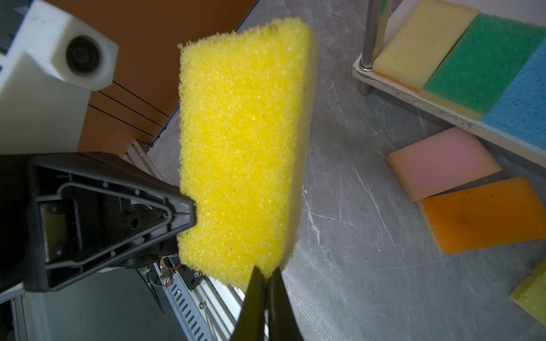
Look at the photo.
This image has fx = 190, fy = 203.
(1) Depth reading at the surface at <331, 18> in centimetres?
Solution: About 42.5 centimeters.
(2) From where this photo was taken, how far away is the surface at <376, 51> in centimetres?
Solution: About 26.8 centimeters.
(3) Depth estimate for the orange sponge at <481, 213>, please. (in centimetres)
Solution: About 24.2 centimeters.
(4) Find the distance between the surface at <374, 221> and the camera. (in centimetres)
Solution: About 29.8 centimeters.
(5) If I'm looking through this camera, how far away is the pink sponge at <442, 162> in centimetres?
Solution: About 26.1 centimeters.
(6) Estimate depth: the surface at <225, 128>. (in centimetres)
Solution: About 9.4 centimeters.
